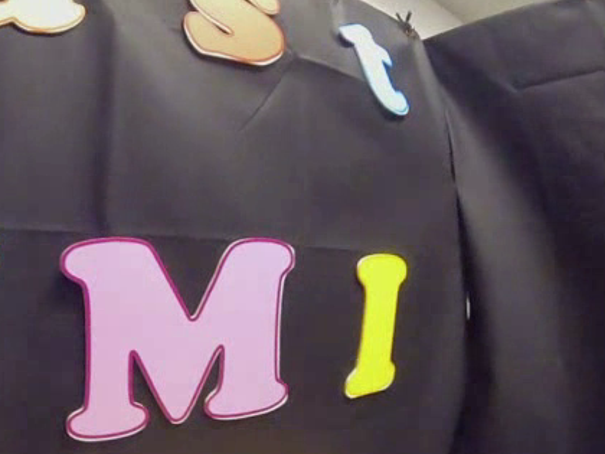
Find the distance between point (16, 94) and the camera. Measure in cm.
Estimated at 50.3 cm.
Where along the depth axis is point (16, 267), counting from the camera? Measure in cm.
It's 47.2 cm away.
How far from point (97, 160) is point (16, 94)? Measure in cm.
About 15.5 cm apart.
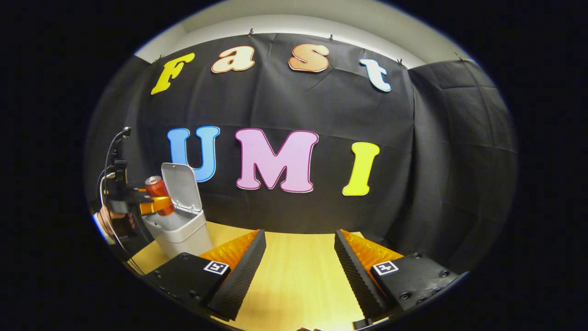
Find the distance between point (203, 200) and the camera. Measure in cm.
Estimated at 69.0 cm.
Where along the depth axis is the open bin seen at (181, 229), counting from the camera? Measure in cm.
It's 28.8 cm away.
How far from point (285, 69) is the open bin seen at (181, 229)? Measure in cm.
About 82.6 cm apart.
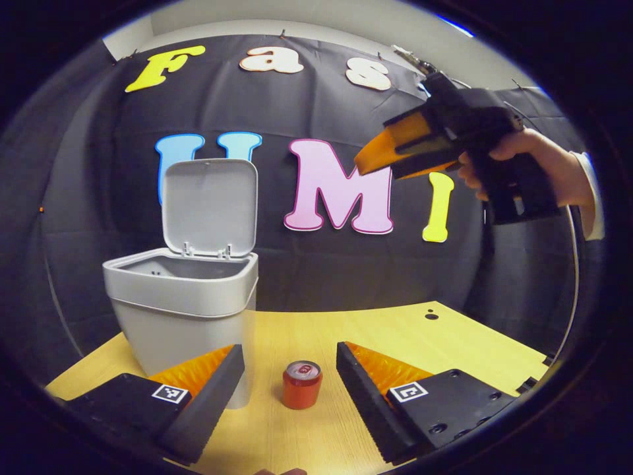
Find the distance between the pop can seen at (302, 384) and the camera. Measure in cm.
Estimated at 25.0 cm.
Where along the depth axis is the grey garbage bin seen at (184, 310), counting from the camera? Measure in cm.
It's 18.7 cm away.
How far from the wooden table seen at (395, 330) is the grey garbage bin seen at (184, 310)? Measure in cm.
About 62.2 cm apart.
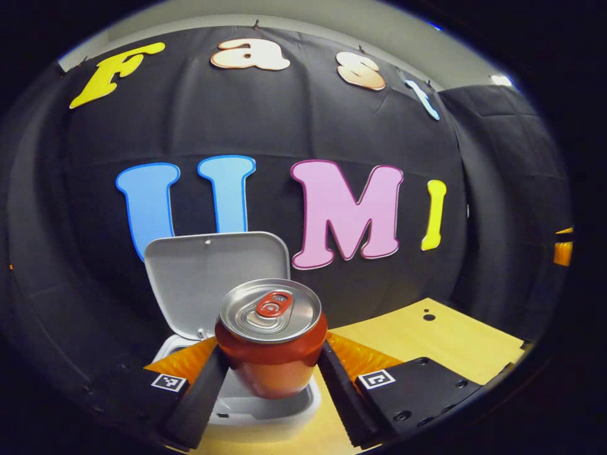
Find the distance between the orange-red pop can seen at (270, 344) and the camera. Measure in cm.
Estimated at 8.1 cm.
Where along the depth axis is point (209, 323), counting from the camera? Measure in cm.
It's 25.9 cm away.
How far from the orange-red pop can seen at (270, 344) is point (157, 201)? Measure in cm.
About 42.8 cm apart.
